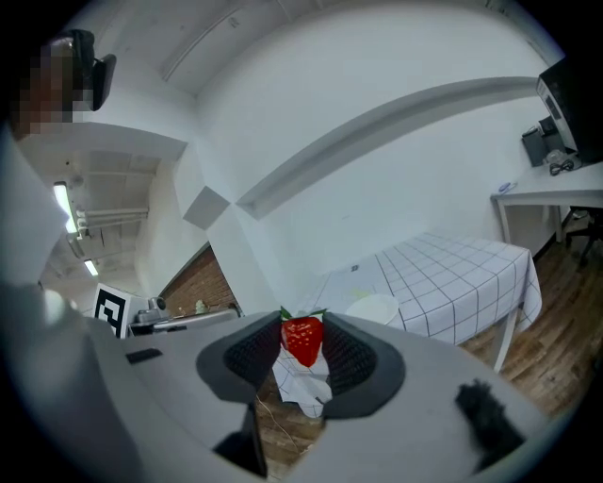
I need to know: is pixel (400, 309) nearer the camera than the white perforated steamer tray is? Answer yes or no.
not in this picture
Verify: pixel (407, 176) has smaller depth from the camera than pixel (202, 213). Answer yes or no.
yes
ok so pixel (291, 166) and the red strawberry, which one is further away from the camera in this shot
pixel (291, 166)
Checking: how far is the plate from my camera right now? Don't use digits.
thirty-five centimetres
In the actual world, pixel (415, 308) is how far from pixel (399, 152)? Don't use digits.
seventy-six centimetres
